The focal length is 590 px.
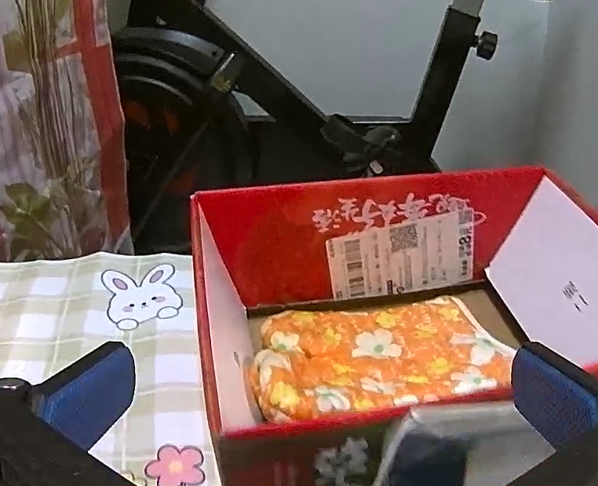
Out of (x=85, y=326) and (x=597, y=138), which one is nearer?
(x=85, y=326)

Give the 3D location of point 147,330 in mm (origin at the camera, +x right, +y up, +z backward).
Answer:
(-130, -76, -491)

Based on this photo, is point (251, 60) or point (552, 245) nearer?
point (552, 245)

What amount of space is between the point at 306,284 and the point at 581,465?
42.2 centimetres

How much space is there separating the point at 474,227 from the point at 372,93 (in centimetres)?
91.9

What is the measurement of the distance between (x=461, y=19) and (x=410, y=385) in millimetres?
793

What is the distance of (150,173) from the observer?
1.19 m

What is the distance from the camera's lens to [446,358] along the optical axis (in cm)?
42.7

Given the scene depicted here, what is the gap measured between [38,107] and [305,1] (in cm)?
70.4

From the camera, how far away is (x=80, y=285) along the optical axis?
21.29 inches

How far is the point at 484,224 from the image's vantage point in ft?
1.62

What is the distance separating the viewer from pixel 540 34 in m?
1.21

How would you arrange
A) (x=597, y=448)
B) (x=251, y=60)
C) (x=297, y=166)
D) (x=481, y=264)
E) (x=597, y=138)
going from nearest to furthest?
(x=597, y=448) < (x=481, y=264) < (x=597, y=138) < (x=251, y=60) < (x=297, y=166)

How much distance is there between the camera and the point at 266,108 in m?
1.12

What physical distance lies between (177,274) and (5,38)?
0.41 meters

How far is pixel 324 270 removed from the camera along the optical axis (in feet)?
1.59

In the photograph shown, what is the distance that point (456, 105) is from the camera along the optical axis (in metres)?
1.34

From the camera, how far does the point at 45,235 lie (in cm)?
83.7

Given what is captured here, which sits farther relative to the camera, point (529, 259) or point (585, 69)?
point (585, 69)

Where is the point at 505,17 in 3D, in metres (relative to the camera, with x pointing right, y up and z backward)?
(0.470, 0.510, -1.209)

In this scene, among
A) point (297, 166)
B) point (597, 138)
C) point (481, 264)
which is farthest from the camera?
point (297, 166)

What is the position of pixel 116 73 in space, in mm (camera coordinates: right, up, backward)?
(-361, 328, -1081)

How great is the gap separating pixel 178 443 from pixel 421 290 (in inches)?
10.10
